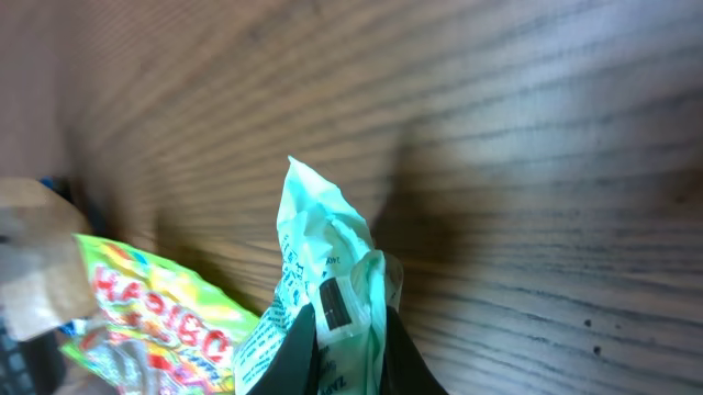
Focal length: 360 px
Between pixel (130, 374) and pixel (595, 45), the greater distance from the camera belongs to pixel (130, 374).
Between pixel (433, 346) and pixel (359, 306), the greater distance from the camera belongs to pixel (433, 346).
Between pixel (486, 81) and pixel (304, 68), the greater distance from the camera belongs to pixel (304, 68).
The distance from pixel (359, 306) to pixel (130, 374) is 0.271 meters.
Measured from the camera, pixel (435, 264) is 0.141 meters away.
Measured in 3D, the distance from pixel (304, 68) to pixel (595, 45) is 0.107 meters.
